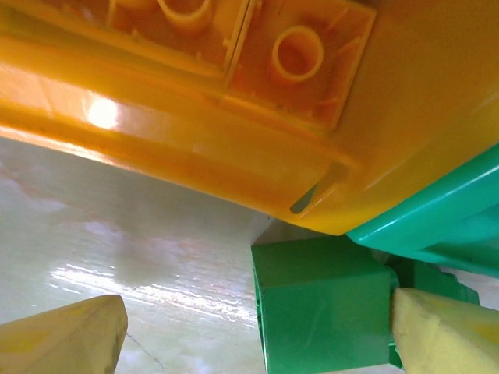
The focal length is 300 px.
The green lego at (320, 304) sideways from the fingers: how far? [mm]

18 mm right

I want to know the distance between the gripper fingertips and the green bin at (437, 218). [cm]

approximately 5.6 cm

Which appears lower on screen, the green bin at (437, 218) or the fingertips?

the fingertips

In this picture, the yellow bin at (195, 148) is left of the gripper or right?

left

